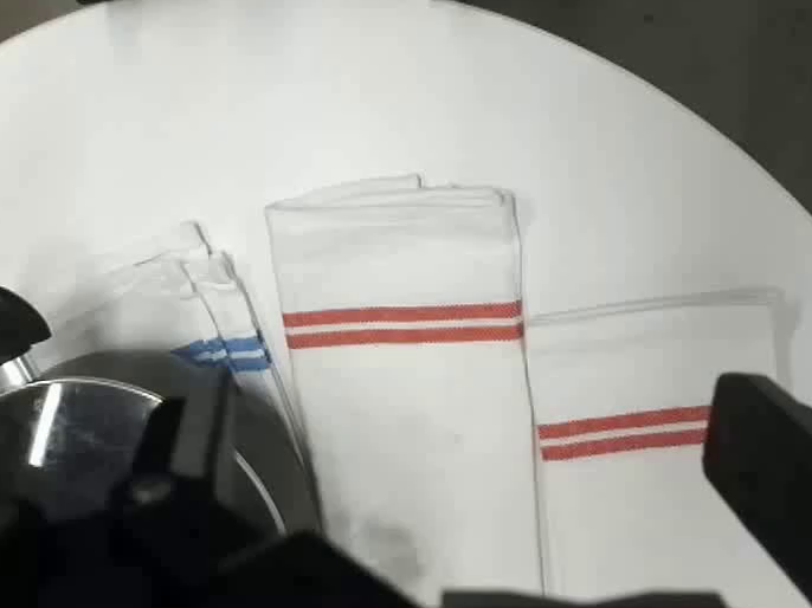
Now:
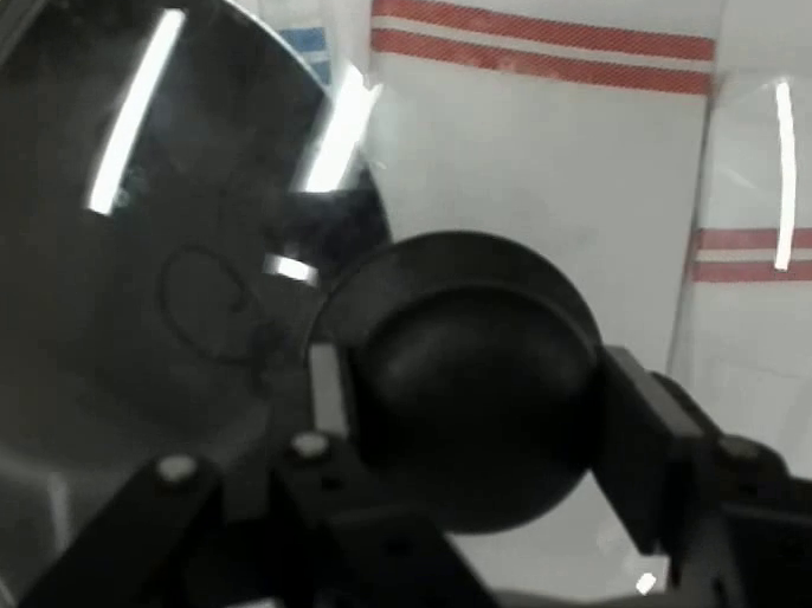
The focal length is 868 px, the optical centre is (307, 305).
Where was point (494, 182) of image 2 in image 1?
[385, 415]
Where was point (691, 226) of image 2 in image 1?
[532, 423]
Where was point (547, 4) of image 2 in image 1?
[394, 299]
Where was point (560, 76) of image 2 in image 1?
[413, 342]
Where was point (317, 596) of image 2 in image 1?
on the gripper
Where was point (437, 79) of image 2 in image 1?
[333, 357]
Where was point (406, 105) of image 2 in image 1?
[317, 376]
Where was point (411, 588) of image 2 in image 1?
on the gripper
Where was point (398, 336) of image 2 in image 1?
moved
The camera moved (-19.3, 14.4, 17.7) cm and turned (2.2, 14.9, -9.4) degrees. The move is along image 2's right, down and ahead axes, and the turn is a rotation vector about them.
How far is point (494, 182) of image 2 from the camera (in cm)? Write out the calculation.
Same point in image 1: (385, 415)
Lens distortion: small
With the camera's turn undone = (385, 415) rotated by (-2.2, -14.9, 9.4) degrees = (136, 443)
Disparity in x = 136 - 494 = -358 px
Pixels from centre = 136 - 307 = -171 px
Depth = (focal length · move right - pixels from centre · move ahead) / disparity = (868 · (-19.3) - (-171) · 17.7) / (-358) = (-16752.4 - (-3026.7)) / (-358) = -13725.7 / (-358) = 38.3 cm
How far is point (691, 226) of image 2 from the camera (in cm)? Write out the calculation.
Same point in image 1: (532, 423)
Lens distortion: small
With the camera's turn undone = (532, 423) rotated by (-2.2, -14.9, 9.4) degrees = (279, 469)
Disparity in x = 279 - 691 = -412 px
Pixels from centre = 279 - 307 = -28 px
Depth = (focal length · move right - pixels from centre · move ahead) / disparity = (868 · (-19.3) - (-28) · 17.7) / (-412) = (-16752.4 - (-495.6)) / (-412) = -16256.8 / (-412) = 39.5 cm
